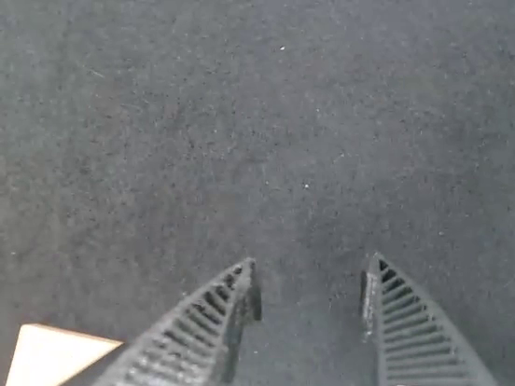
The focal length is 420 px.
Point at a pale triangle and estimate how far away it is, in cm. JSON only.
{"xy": [47, 365], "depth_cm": 15.2}
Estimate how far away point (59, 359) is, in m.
0.15
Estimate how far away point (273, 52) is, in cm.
18.6
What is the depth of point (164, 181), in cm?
17.5
